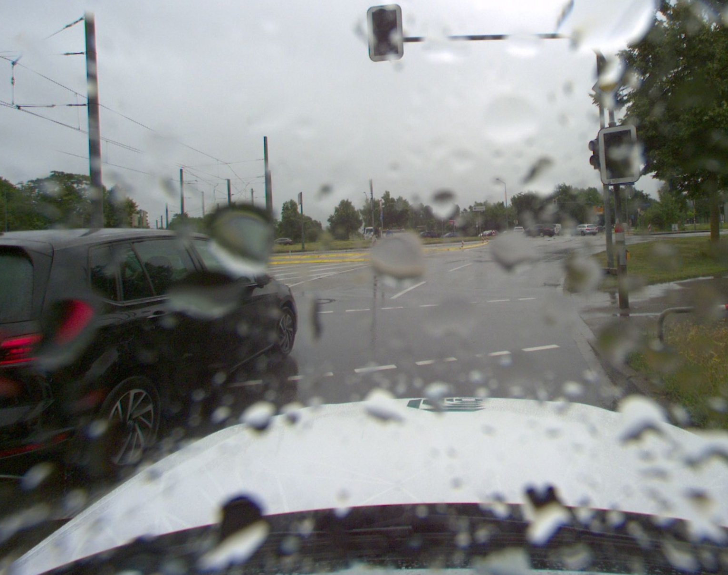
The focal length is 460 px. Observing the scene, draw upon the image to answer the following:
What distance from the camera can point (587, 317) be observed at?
734 centimetres

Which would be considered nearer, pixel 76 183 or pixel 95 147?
pixel 95 147

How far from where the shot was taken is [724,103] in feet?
37.2

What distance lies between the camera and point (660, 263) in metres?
14.0

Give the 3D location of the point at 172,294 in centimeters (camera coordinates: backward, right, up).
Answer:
(-379, -139, -2)

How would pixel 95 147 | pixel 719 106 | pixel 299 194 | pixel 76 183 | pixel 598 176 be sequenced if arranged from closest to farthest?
1. pixel 598 176
2. pixel 719 106
3. pixel 95 147
4. pixel 299 194
5. pixel 76 183

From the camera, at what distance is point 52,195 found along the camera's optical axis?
78745mm

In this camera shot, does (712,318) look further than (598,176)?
No

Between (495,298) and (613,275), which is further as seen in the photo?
(613,275)

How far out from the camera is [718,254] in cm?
1504

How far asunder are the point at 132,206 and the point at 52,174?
1216 cm

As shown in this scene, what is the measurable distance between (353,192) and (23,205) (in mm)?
80246

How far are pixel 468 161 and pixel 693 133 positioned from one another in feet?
103

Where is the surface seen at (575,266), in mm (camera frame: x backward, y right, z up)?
(-14049, 6908, 643)

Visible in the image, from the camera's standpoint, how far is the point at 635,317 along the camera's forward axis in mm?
6737

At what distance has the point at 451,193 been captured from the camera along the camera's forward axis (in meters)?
43.5

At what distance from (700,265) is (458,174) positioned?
32714 mm

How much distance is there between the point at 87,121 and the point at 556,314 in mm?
15175

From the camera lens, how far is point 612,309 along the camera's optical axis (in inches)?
299

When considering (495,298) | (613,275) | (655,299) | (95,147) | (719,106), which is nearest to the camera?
(655,299)

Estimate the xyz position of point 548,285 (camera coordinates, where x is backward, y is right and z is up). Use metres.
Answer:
(-11.40, 4.81, 0.04)

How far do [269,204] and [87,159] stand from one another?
68.2 feet

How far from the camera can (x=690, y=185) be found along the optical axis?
68.4ft
